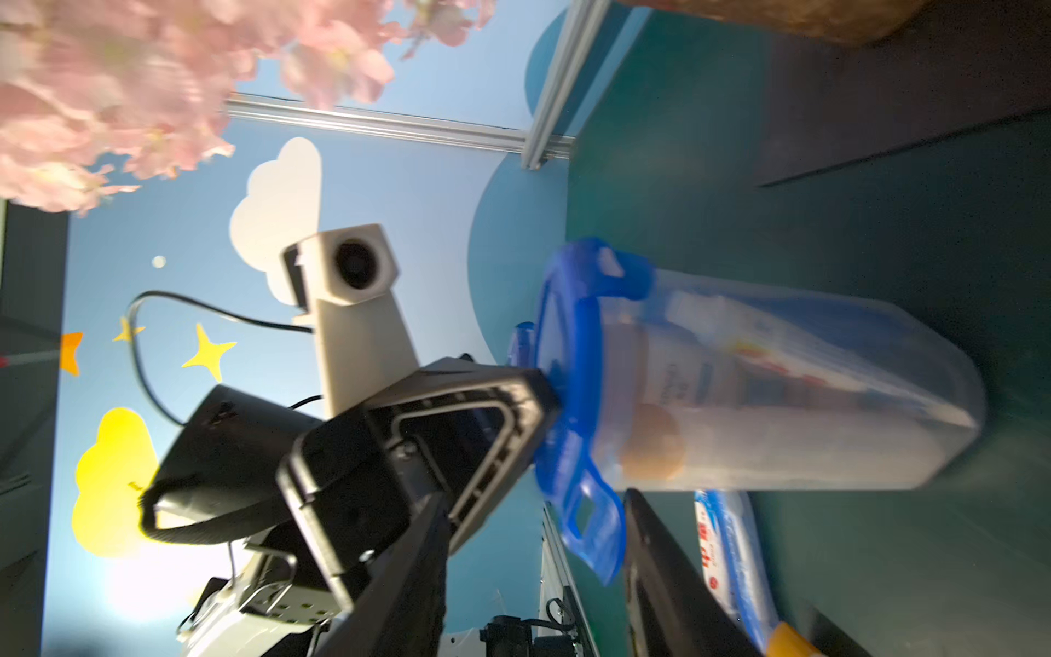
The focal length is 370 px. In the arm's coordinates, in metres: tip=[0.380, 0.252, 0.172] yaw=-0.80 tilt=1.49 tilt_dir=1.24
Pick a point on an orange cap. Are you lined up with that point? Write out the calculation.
Orange cap: pixel (655, 442)
Spot straight below the gripper: (1016, 537)
Gap right in the picture ≈ 0.002 m
Gap up in the picture ≈ 0.019 m
Picture right, in the arm's axes = (cos(yaw), sin(yaw)) = (cos(-0.80), sin(-0.80)) = (0.697, -0.717)
Picture up, in the arm's axes = (-sin(yaw), cos(yaw)) = (0.717, 0.697)
Move = gap right × picture right + gap up × picture up = 0.002 × (0.697, -0.717) + 0.019 × (0.717, 0.697) = (0.015, 0.012) m
Goal = tip + move = (0.380, 0.252) + (0.015, 0.012) = (0.395, 0.264) m
Distance to move = √(0.015² + 0.012²) = 0.019 m
Lined up (within 0.02 m)? 0.019 < 0.02, so yes
